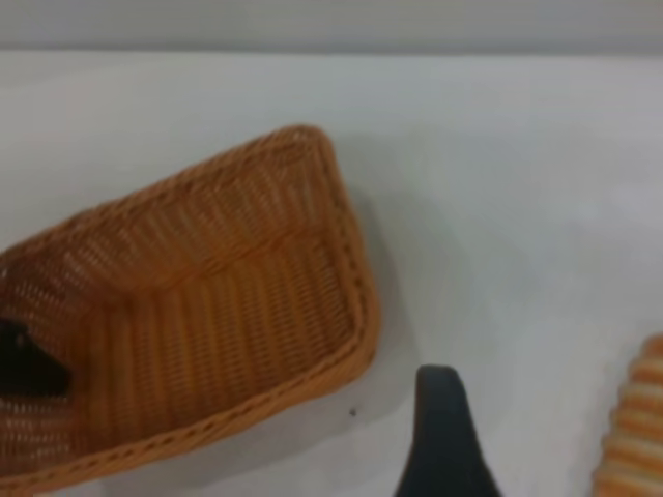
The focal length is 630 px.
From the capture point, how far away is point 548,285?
429mm

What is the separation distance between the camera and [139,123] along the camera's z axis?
2.041 ft

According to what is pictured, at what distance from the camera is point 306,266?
18.44 inches

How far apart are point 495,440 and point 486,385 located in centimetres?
3.5

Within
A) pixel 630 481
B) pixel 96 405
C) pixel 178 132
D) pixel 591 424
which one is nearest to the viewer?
pixel 630 481

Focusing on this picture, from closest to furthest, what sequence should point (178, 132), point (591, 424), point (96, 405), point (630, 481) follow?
point (630, 481) → point (591, 424) → point (96, 405) → point (178, 132)

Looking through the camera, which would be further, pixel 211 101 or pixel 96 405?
pixel 211 101

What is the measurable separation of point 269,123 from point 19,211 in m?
0.262

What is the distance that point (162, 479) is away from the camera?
1.476 ft

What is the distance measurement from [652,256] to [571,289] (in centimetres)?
5.5

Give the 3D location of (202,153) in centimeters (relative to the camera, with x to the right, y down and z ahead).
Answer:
(-11.2, -9.1, 57.5)

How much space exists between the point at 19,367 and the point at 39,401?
46 mm

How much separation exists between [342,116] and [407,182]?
3.91 inches

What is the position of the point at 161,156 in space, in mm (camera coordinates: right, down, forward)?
(-153, -90, 588)

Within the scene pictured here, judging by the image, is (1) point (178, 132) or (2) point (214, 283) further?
(1) point (178, 132)

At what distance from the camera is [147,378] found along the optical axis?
45.6 centimetres

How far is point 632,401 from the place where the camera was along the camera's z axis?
1.089ft

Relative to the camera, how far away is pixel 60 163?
631 mm

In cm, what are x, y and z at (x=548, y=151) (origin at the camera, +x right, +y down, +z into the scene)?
(16.8, -7.7, 48.0)

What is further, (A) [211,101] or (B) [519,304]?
(A) [211,101]

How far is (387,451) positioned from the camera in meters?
0.408

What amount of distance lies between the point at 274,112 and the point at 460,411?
0.506 m

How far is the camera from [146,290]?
49.3 cm
